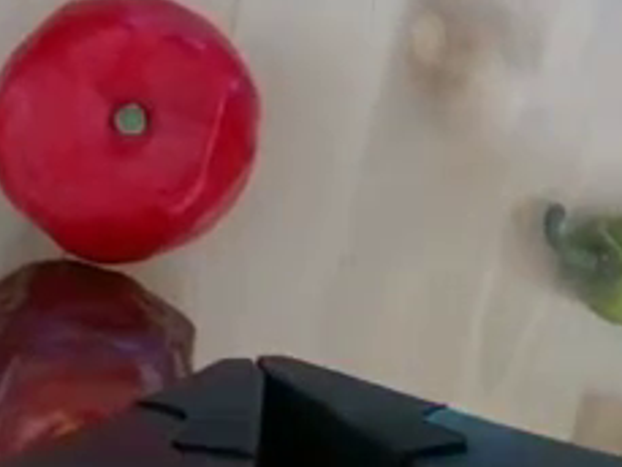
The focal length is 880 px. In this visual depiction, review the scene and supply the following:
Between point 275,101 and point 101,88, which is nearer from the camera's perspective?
point 101,88

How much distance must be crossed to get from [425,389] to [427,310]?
1.08 inches

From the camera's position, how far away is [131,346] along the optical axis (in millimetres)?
194

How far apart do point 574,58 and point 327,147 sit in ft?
0.27

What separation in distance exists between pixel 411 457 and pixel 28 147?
0.16 m

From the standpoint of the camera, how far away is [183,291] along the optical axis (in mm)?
272

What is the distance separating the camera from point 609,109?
0.29m

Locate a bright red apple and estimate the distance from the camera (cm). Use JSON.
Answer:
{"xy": [118, 128], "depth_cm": 20.0}

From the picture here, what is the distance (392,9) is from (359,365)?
0.369 feet

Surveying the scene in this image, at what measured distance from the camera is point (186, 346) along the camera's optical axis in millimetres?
208

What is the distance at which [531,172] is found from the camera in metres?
0.29

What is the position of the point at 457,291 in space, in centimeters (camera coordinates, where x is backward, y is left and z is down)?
(-29.5, -4.6, 1.9)

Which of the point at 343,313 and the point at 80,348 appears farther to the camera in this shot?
the point at 343,313

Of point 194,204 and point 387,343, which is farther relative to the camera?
point 387,343

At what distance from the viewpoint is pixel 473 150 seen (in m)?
0.29

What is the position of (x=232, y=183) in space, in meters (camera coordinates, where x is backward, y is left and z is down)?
(-0.214, 0.020, -0.012)

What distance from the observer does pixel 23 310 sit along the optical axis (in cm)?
19.6

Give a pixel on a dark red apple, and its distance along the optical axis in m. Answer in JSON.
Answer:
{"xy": [47, 362], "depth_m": 0.187}

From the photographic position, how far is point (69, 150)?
0.658ft
